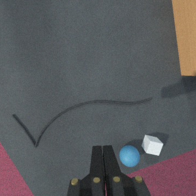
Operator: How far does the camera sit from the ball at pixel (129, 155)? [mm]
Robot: 264 mm or so.
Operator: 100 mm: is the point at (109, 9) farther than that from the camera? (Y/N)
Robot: Y
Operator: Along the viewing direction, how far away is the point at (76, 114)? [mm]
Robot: I'd estimate 282 mm.
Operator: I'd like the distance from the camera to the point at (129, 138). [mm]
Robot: Maybe 298 mm.
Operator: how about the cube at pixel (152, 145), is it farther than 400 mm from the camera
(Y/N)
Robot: N
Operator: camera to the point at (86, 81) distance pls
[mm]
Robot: Somewhere near 269 mm.
